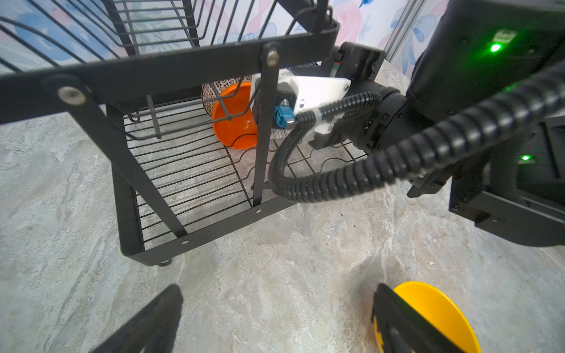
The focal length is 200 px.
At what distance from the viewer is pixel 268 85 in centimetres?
12.9

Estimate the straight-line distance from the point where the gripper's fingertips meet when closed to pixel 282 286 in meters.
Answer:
0.204

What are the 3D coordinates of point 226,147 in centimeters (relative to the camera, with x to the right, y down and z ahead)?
(-9.7, -5.7, 37.0)

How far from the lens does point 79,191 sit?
307mm

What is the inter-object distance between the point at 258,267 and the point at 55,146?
1.302 ft

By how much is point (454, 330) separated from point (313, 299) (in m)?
0.167

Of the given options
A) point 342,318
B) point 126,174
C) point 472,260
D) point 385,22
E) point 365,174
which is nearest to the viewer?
point 365,174

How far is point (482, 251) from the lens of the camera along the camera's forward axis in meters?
0.345

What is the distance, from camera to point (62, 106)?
0.086 metres

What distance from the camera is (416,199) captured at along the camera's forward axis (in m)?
0.382

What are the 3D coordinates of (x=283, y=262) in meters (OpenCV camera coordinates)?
(0.008, 0.114, 0.295)

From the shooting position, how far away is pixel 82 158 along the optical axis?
1.098ft

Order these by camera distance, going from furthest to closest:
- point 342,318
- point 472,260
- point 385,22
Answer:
point 385,22 → point 472,260 → point 342,318

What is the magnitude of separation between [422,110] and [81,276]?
405mm

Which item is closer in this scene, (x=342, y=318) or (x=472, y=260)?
(x=342, y=318)

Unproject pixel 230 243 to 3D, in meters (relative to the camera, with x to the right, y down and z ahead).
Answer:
(-0.072, 0.089, 0.297)

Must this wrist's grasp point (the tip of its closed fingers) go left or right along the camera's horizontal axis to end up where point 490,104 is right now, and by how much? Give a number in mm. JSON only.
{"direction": "right", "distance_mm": 67}

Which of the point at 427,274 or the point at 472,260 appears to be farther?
the point at 472,260

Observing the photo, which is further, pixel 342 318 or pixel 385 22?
pixel 385 22

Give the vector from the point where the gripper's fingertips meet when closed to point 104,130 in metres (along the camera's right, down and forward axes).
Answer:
(-0.088, -0.075, 0.007)

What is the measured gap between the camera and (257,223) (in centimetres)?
31.8

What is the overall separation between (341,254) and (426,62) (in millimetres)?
258

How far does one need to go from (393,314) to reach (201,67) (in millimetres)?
137

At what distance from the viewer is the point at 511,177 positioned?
0.411 feet

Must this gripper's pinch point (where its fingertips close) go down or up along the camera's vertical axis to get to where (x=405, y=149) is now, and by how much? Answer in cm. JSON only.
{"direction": "up", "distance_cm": 6.1}

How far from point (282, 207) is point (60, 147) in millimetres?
394

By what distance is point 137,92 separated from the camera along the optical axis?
98mm
